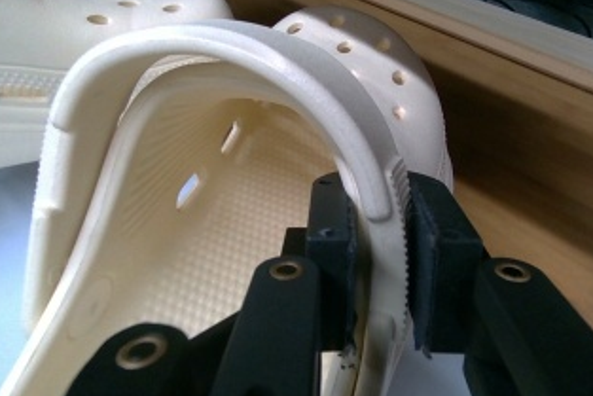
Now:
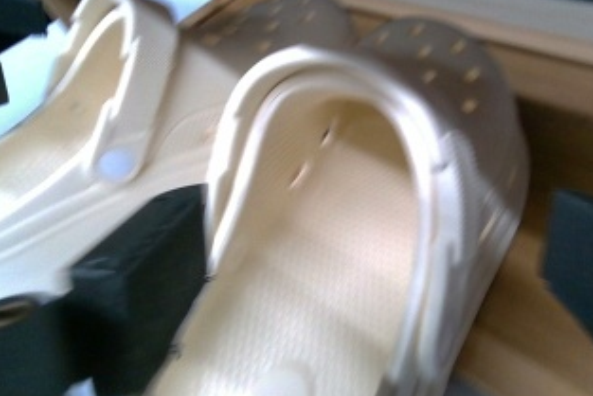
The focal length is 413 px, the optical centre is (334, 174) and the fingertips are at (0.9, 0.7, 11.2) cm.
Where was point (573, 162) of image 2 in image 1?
[532, 149]
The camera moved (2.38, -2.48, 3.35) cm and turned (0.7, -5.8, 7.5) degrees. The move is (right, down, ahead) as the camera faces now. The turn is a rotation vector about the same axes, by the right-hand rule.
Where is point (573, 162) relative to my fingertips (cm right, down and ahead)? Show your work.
In image 1: (532, 149)
Lens distortion: small
Without the rotation = (532, 149) rotated by (-0.7, 5.8, -7.5) degrees = (581, 123)
Disparity in y = 123 - 162 = -39 px
Pixels from centre = 123 - 174 = -51 px
Depth = (focal length * move down - pixels from centre * move ahead) / disparity = (413 * (-2.48) - (-51) * 3.35) / (-39) = (-1024.24 - (-170.85)) / (-39) = -853.39 / (-39) = 21.9 cm
Right of the camera = (x - centre x) * depth / focal length = (573 - 334) * 21.9 / 413 = 12.7 cm
Down from the camera = (y - centre y) * depth / focal length = (162 - 174) * 21.9 / 413 = -0.6 cm
Offset = (right, down, depth) - fingertips = (12.7, -0.6, 21.9) - (0.9, 0.7, 11.2) = (11.8, -1.3, 10.7) cm
Between the fingers? no
